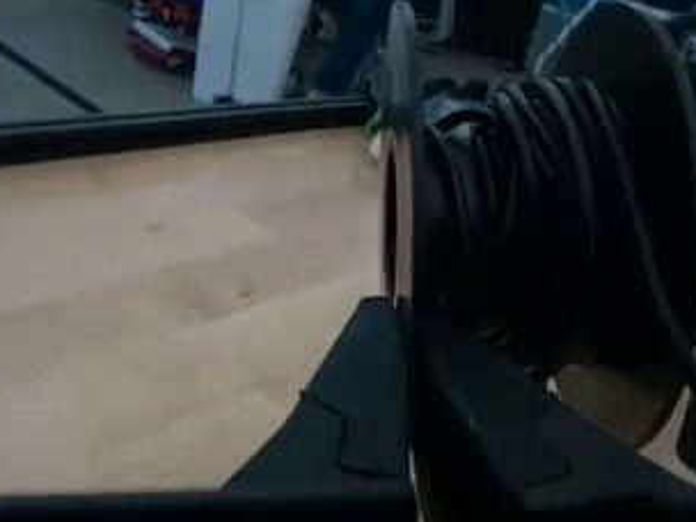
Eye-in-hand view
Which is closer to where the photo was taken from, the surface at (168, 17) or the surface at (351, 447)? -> surface at (351, 447)
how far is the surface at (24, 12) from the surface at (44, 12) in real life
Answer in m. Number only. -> 0.11
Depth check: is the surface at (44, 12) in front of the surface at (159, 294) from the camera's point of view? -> nope
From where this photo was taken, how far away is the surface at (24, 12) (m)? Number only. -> 3.55
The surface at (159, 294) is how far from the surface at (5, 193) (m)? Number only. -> 0.11
